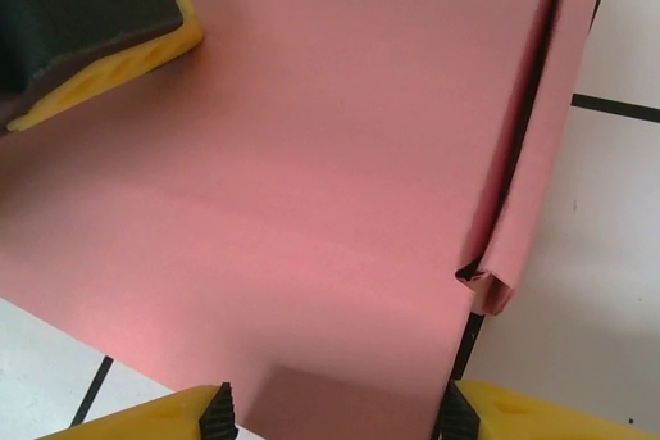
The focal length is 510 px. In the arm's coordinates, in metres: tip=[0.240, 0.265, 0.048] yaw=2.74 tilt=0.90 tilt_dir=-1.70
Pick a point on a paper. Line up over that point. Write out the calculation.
Paper: at (290, 155)
Spot straight below the gripper: (337, 410)
Gap right in the image: about -0.005 m
Gap up in the image: about 0.049 m
Image right, in the arm's axes = (cos(yaw), sin(yaw)) = (cos(2.74), sin(2.74)) = (-0.920, 0.391)
Image up, in the arm's axes = (-sin(yaw), cos(yaw)) = (-0.391, -0.920)
Move = gap right * image right + gap up * image up = -0.005 * (-0.920, 0.391) + 0.049 * (-0.391, -0.920) = (-0.015, -0.047) m
Target = tip + move = (0.240, 0.265) + (-0.015, -0.047) = (0.225, 0.218) m
Length of the move = sqrt((-0.015)^2 + (-0.047)^2) = 0.049 m
Already lined up (within 0.02 m)? 0.049 >= 0.02, so no
